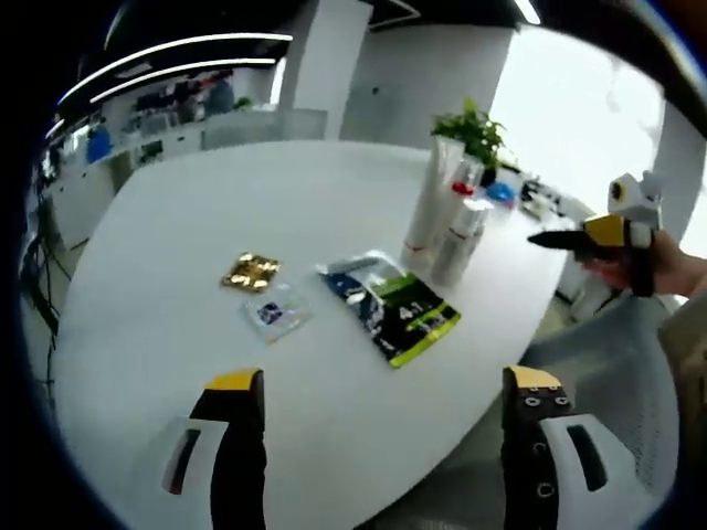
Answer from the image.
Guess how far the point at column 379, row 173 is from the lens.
Approximately 685 millimeters
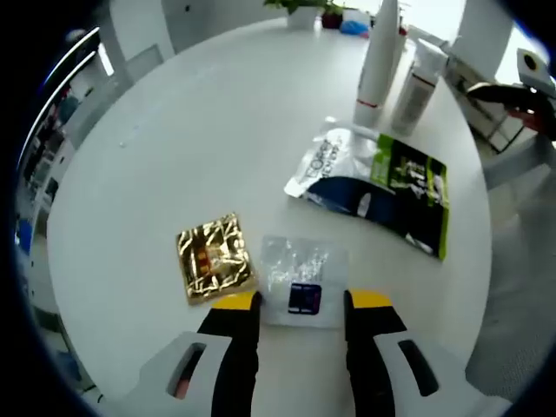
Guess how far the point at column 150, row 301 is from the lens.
Approximately 116 millimeters
